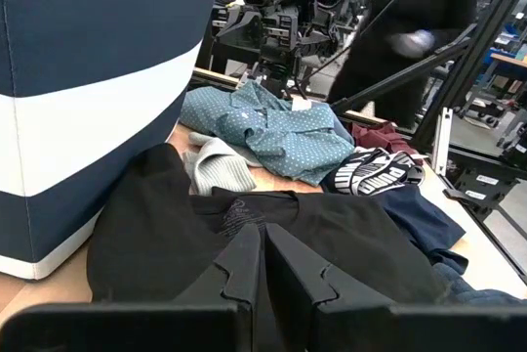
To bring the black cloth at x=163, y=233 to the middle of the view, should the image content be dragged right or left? right
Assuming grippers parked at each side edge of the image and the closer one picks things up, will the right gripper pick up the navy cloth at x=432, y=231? yes
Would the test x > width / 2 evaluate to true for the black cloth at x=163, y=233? no
